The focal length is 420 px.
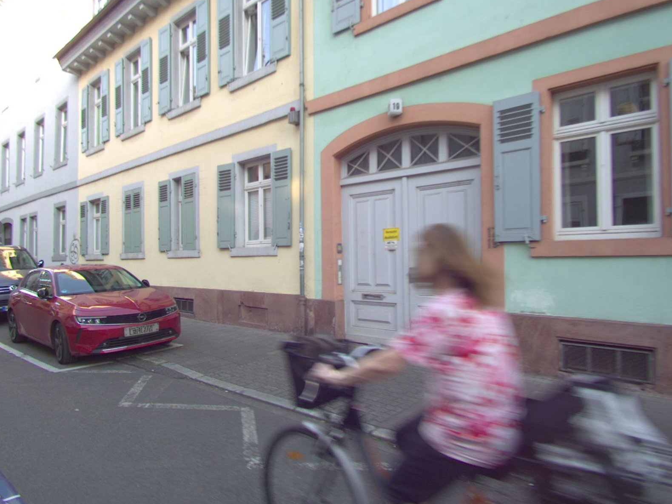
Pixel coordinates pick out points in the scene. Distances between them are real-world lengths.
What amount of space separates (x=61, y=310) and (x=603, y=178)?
7.36 metres

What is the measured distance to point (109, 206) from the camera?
1274cm

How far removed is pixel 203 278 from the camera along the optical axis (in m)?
9.55

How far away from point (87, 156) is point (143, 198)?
4.35m

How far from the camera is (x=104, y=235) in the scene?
12.9m

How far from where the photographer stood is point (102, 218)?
1304 cm

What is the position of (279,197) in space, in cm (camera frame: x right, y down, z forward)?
(-109, -99, 796)

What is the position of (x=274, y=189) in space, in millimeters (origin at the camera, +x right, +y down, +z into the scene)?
(-1193, -1162, 8048)

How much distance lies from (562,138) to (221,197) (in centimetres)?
644

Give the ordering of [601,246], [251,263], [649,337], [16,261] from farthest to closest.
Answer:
[16,261] > [251,263] > [601,246] > [649,337]

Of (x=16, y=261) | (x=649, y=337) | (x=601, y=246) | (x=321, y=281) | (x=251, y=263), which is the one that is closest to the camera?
(x=649, y=337)

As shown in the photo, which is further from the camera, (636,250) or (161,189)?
(161,189)

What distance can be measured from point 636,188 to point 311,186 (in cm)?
721

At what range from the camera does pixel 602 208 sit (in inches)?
195

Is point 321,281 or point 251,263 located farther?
point 251,263

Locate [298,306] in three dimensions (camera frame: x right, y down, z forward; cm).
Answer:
(-69, 96, 763)

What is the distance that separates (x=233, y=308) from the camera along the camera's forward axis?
29.0 feet

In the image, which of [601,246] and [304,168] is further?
[304,168]

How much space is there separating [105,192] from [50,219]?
16.6ft

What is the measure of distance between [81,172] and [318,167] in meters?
11.1

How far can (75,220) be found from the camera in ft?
47.9

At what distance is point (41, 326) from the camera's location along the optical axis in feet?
21.3

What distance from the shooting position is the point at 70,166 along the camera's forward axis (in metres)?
15.0
